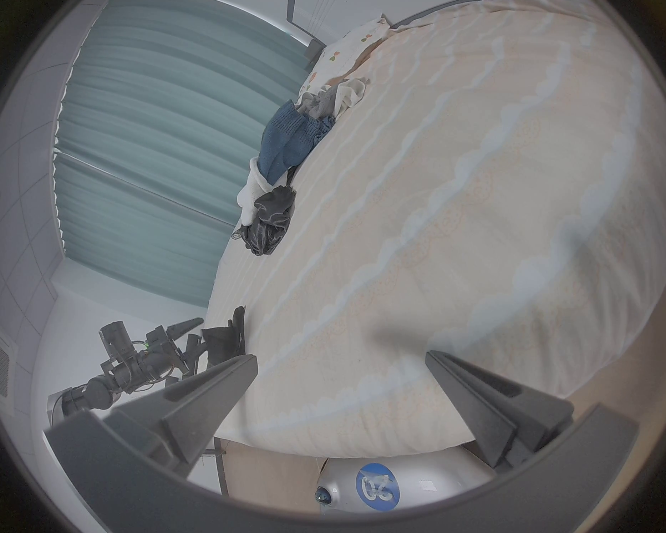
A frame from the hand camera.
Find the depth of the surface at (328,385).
14.1 cm

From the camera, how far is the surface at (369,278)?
14.6 cm

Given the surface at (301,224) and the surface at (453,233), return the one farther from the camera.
the surface at (301,224)

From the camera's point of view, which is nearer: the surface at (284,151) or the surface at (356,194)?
the surface at (356,194)

